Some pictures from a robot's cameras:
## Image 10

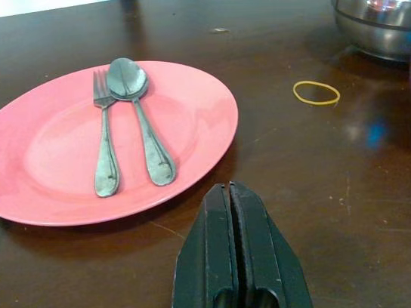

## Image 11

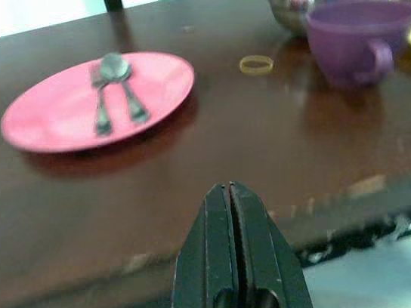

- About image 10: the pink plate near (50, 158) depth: 241 mm.
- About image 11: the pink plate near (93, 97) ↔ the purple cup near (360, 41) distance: 310 mm.
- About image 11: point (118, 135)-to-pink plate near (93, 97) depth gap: 83 mm.
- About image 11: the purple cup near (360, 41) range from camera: 288 mm.
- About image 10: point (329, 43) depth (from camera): 385 mm.
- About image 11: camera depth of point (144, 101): 363 mm.
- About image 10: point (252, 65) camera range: 354 mm.
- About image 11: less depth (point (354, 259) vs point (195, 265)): Point (195, 265).
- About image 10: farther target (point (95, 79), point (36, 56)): Point (36, 56).
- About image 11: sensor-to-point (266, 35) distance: 493 mm.
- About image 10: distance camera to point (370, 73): 320 mm.
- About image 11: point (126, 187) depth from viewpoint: 263 mm.
